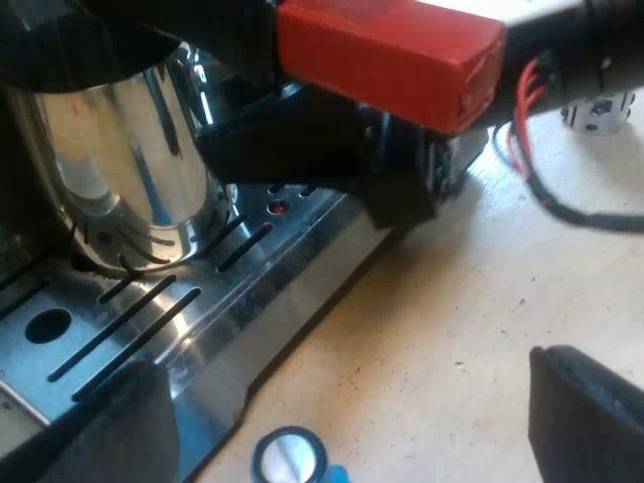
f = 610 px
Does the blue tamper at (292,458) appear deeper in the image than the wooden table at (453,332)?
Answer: No
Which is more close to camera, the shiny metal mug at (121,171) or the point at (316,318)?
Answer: The shiny metal mug at (121,171)
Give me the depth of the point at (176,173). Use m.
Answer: 0.257 m
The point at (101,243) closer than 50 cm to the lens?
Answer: Yes
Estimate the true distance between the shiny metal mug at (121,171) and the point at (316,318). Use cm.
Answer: 12.8 cm
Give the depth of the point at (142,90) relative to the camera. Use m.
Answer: 0.224 m
